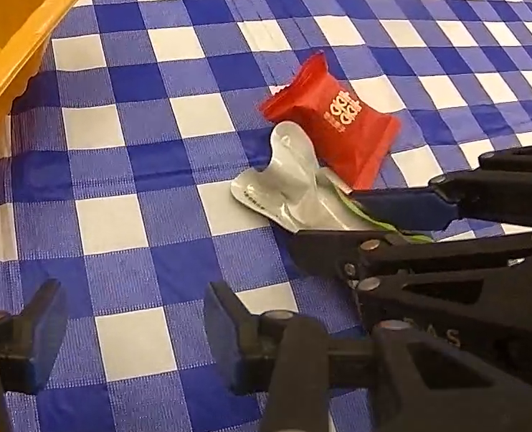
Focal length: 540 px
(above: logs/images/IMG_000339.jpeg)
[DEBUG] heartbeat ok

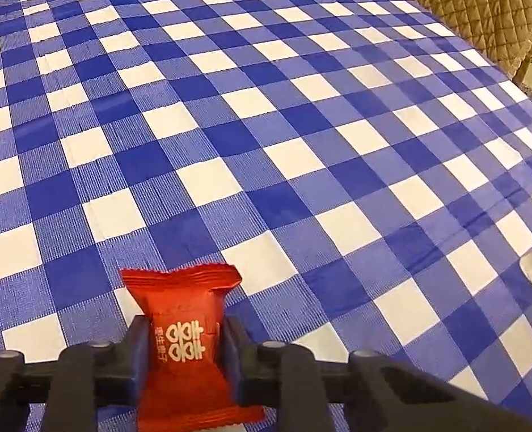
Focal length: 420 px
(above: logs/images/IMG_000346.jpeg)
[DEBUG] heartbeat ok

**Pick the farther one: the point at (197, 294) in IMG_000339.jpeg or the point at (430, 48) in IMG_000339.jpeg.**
point at (430, 48) in IMG_000339.jpeg

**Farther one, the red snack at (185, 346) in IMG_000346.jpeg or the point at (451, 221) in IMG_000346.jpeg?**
point at (451, 221) in IMG_000346.jpeg

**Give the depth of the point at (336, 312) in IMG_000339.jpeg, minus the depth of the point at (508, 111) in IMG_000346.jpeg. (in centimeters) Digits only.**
-10.3

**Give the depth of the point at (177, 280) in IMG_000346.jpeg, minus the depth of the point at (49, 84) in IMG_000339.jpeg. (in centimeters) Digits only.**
-10.3

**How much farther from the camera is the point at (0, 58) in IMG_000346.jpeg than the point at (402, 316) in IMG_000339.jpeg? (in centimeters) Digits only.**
12.5

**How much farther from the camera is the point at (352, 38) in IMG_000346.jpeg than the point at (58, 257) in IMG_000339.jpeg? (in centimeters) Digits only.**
14.7

